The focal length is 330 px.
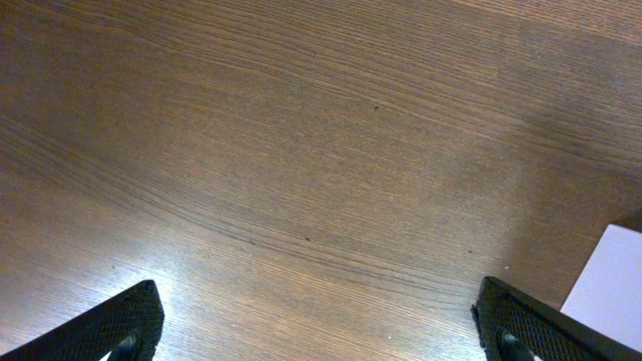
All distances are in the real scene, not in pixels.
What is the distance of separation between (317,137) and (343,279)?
0.141m

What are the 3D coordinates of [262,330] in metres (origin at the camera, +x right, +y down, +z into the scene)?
(-0.063, 0.156, 0.339)

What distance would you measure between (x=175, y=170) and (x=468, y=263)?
304 mm

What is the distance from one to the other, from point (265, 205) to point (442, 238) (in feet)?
0.571

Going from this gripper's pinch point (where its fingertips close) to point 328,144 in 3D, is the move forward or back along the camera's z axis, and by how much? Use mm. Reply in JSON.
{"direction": "forward", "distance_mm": 216}

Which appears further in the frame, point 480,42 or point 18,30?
point 18,30

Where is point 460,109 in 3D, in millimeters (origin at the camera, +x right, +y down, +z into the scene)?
(125, -65, 294)

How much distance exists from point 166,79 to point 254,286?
0.227 meters

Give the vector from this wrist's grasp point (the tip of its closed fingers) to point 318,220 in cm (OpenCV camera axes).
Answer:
(-0.3, 0.4, 22.5)

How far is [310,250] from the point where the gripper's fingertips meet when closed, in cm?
23.2

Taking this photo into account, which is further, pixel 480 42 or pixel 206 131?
pixel 206 131

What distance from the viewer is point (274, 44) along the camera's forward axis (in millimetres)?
308

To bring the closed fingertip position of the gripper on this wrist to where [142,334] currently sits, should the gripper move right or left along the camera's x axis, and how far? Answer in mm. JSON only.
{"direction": "left", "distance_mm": 46}

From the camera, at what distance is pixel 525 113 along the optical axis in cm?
28.8

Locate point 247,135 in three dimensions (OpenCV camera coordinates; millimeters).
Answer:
(-74, -45, 320)

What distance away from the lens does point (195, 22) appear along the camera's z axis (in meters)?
0.315

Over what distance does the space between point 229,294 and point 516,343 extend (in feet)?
1.009

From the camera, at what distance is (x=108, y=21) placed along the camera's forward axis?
1.069 ft

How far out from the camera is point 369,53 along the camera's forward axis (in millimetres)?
299

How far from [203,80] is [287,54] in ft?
0.288

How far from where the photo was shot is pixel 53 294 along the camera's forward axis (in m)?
0.365

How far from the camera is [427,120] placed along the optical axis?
0.978 feet

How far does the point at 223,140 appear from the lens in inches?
12.73

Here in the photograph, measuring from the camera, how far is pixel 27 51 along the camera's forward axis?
0.339 meters

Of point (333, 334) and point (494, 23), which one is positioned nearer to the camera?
point (494, 23)
